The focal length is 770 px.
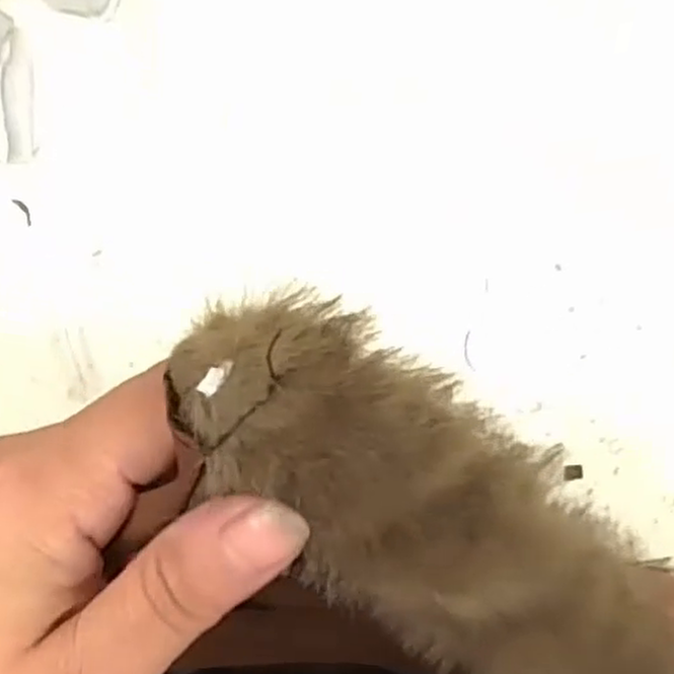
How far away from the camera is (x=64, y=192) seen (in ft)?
0.88

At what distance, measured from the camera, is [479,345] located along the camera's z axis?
0.966ft

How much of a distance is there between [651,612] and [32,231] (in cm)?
22.4

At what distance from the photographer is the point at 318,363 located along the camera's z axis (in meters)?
0.14

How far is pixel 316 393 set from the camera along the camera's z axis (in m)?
0.14

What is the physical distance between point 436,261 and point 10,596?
0.21m

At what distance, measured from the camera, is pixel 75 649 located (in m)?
0.13

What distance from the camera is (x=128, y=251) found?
0.901 ft

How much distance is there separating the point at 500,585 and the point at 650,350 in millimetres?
166

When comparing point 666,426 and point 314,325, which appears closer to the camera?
point 314,325

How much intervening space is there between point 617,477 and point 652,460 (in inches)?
0.55

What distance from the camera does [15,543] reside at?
136mm

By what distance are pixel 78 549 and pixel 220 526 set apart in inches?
1.27

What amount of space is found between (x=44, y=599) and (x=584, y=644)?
0.415 ft

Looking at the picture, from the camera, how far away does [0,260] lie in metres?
0.26

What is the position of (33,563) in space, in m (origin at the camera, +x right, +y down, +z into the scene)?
(-0.059, 0.044, 0.136)

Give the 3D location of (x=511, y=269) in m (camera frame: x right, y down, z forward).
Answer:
(0.060, -0.020, 0.303)

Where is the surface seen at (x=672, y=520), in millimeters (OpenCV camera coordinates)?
(123, 72, 304)

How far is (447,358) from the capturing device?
0.29m
